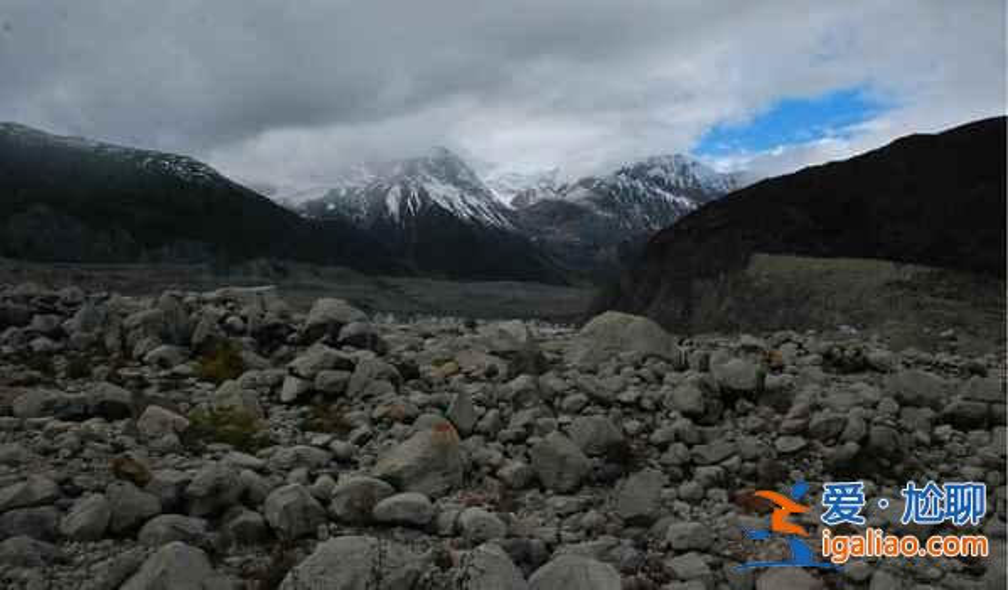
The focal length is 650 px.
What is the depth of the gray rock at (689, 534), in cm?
534.4
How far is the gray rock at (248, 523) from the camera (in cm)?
478.9
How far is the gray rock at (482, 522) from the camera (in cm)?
518.9
